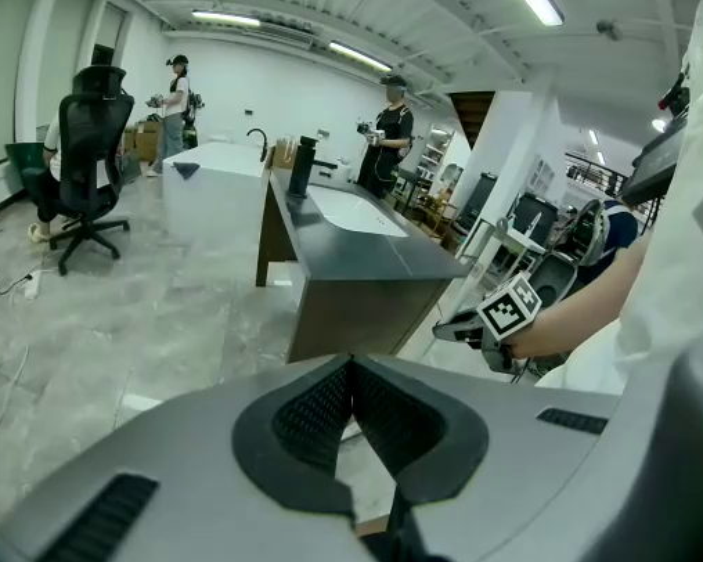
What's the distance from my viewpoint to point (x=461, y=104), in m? 2.957 meters
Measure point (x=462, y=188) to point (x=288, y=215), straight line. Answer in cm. 327.2 centimeters
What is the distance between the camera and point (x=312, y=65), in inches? 113.2 inches
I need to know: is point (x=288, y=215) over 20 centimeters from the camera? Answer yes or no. yes
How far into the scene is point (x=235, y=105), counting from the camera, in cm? 295.1 centimeters
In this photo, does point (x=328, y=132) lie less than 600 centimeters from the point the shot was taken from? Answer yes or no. yes
